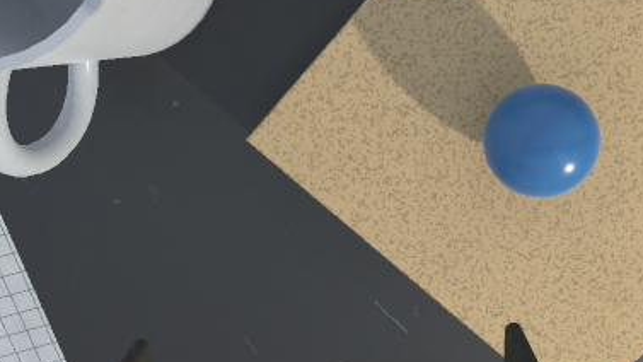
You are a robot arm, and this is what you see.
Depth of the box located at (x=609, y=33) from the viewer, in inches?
8.5 in or so.

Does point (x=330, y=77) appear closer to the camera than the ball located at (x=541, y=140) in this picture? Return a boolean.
False

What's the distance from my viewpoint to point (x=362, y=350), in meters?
It's about 0.281 m away.

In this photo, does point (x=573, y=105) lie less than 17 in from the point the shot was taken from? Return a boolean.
True

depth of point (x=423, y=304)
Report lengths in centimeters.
Around 27.4 cm.

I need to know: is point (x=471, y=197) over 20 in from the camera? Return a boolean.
False

